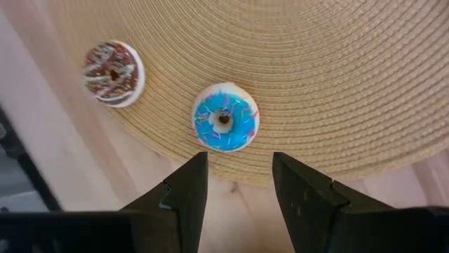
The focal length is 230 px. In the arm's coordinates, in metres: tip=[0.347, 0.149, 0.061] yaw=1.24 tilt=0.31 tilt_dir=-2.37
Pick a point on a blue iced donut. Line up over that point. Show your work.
Blue iced donut: pixel (225, 112)
Spot straight below the gripper: (262, 132)
Error right in the picture ≈ -0.024 m
Error up in the picture ≈ 0.016 m
Picture right, in the arm's axes = (cos(yaw), sin(yaw)) = (cos(1.24), sin(1.24)) = (0.325, 0.946)
Picture up, in the arm's axes = (-sin(yaw), cos(yaw)) = (-0.946, 0.325)
Move = error right × picture right + error up × picture up = -0.024 × (0.325, 0.946) + 0.016 × (-0.946, 0.325) = (-0.023, -0.018) m
Goal = tip + move = (0.347, 0.149) + (-0.023, -0.018) = (0.324, 0.131) m
Length of the move = √((-0.023)² + (-0.018)²) = 0.029 m
Lined up before moving (within 0.02 m)? 0.029 ≥ 0.02, so no
